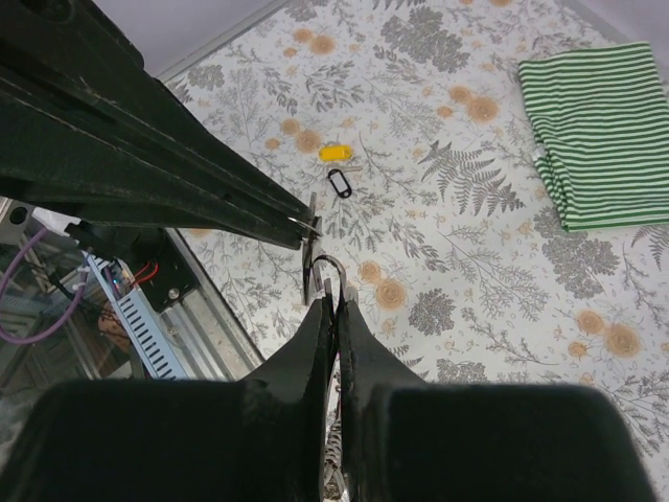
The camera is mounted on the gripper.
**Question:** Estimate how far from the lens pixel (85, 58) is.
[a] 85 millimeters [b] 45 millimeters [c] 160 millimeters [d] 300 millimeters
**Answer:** a

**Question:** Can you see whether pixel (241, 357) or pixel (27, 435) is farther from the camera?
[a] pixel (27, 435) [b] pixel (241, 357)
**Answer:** b

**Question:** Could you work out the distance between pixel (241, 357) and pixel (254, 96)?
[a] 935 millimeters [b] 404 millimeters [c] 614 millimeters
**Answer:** b

